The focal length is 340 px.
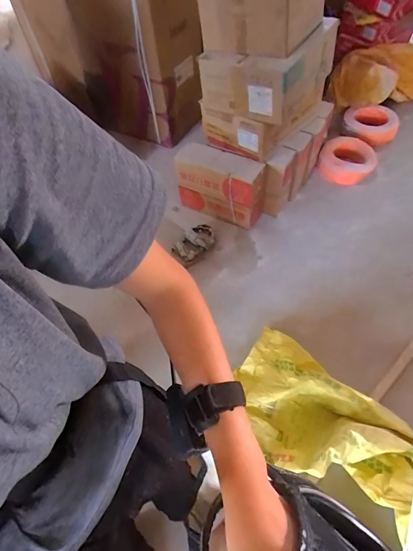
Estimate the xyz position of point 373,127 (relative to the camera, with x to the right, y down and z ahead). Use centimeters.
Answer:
(93.5, -82.4, 191.1)

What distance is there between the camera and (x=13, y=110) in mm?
176

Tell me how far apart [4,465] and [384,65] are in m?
2.246

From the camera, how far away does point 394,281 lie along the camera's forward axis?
5.022 feet

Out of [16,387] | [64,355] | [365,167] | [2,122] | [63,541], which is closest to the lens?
[2,122]

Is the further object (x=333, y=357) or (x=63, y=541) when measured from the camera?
(x=333, y=357)

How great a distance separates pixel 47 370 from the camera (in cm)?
23.6

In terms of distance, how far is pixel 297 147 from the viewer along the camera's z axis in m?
1.699

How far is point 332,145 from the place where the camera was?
184.8cm

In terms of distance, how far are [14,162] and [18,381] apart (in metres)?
0.133

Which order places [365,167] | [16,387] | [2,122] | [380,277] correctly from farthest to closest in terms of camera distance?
[365,167] > [380,277] > [16,387] > [2,122]

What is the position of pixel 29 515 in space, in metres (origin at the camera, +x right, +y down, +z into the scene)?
(-0.158, 0.215, 0.307)

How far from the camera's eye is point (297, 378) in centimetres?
117.6

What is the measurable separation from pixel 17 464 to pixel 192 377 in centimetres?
15.5

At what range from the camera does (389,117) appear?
1.840 metres

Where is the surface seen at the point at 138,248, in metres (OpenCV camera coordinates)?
(-0.054, -0.021, 0.270)

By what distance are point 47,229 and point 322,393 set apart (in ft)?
3.783

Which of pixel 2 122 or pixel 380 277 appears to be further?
pixel 380 277

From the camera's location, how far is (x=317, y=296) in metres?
1.574

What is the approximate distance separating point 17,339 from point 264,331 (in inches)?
49.53

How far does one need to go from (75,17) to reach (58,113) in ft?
6.330

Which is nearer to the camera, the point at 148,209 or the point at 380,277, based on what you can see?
the point at 148,209

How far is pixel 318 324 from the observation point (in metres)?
1.462
